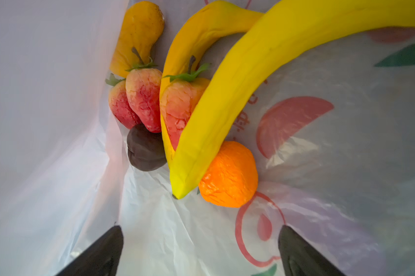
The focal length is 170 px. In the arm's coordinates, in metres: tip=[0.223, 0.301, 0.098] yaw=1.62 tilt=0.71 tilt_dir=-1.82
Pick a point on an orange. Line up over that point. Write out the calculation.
Orange: at (229, 175)
Going straight down, the gripper lands at: (241, 195)
Gap right in the picture: about -0.010 m
Gap up in the picture: about 0.015 m
Picture right, in the arm's axes = (cos(yaw), sin(yaw)) = (cos(1.62), sin(1.62)) = (-0.049, 0.999)
Picture up, in the arm's axes = (-sin(yaw), cos(yaw)) = (-0.999, -0.049)
Move = gap right * picture right + gap up * picture up = -0.010 * (-0.049, 0.999) + 0.015 * (-0.999, -0.049) = (-0.014, -0.011) m
New position = tip + move = (0.223, 0.301) + (-0.014, -0.011) = (0.209, 0.290) m
Distance to move = sqrt((-0.014)^2 + (-0.011)^2) = 0.018 m
Lined up already (within 0.02 m)? 0.018 < 0.02, so yes
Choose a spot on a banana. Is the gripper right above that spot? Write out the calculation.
Banana: at (242, 89)
Going straight down, the gripper lands at: (241, 195)
Gap right in the picture: about -0.002 m
Gap up in the picture: about 0.077 m
Picture right, in the arm's axes = (cos(yaw), sin(yaw)) = (cos(1.62), sin(1.62)) = (-0.049, 0.999)
Picture up, in the arm's axes = (-sin(yaw), cos(yaw)) = (-0.999, -0.049)
Move = gap right * picture right + gap up * picture up = -0.002 * (-0.049, 0.999) + 0.077 * (-0.999, -0.049) = (-0.077, -0.006) m
New position = tip + move = (0.223, 0.301) + (-0.077, -0.006) = (0.146, 0.295) m
Distance to move = sqrt((-0.077)^2 + (-0.006)^2) = 0.077 m
Lined up (within 0.02 m)? 0.077 >= 0.02, so no
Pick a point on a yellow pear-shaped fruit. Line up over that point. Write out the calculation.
Yellow pear-shaped fruit: at (137, 33)
Going straight down, the gripper lands at: (241, 195)
Gap right in the picture: about -0.130 m
Gap up in the picture: about 0.133 m
Picture right, in the arm's axes = (cos(yaw), sin(yaw)) = (cos(1.62), sin(1.62)) = (-0.049, 0.999)
Picture up, in the arm's axes = (-sin(yaw), cos(yaw)) = (-0.999, -0.049)
Move = gap right * picture right + gap up * picture up = -0.130 * (-0.049, 0.999) + 0.133 * (-0.999, -0.049) = (-0.126, -0.136) m
New position = tip + move = (0.223, 0.301) + (-0.126, -0.136) = (0.097, 0.165) m
Distance to move = sqrt((-0.126)^2 + (-0.136)^2) = 0.185 m
Lined up already (within 0.02 m)? 0.185 >= 0.02, so no
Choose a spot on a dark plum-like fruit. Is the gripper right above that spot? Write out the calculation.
Dark plum-like fruit: at (145, 150)
Going straight down, the gripper lands at: (241, 195)
Gap right in the picture: about -0.117 m
Gap up in the picture: about 0.014 m
Picture right, in the arm's axes = (cos(yaw), sin(yaw)) = (cos(1.62), sin(1.62)) = (-0.049, 0.999)
Picture up, in the arm's axes = (-sin(yaw), cos(yaw)) = (-0.999, -0.049)
Move = gap right * picture right + gap up * picture up = -0.117 * (-0.049, 0.999) + 0.014 * (-0.999, -0.049) = (-0.008, -0.118) m
New position = tip + move = (0.223, 0.301) + (-0.008, -0.118) = (0.215, 0.183) m
Distance to move = sqrt((-0.008)^2 + (-0.118)^2) = 0.118 m
Lined up (within 0.02 m)? 0.118 >= 0.02, so no
